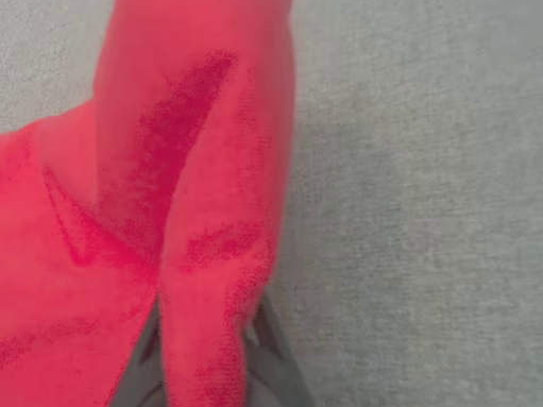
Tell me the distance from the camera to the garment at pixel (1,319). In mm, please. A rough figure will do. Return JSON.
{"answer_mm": 145}
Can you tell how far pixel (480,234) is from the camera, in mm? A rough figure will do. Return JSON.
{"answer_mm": 126}
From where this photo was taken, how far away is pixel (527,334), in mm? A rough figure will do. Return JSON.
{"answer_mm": 112}
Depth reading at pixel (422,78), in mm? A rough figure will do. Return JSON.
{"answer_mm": 157}
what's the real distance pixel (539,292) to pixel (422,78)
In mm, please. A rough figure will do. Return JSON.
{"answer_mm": 70}
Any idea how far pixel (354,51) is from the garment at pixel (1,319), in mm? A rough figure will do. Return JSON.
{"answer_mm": 137}
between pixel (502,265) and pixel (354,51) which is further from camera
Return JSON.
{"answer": "pixel (354,51)"}
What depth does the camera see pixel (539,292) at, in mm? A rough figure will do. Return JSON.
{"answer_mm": 115}
